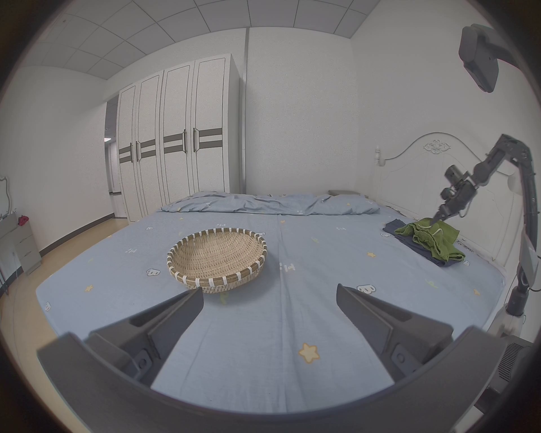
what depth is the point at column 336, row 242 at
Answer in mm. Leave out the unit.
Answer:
567
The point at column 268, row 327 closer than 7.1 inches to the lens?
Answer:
No.
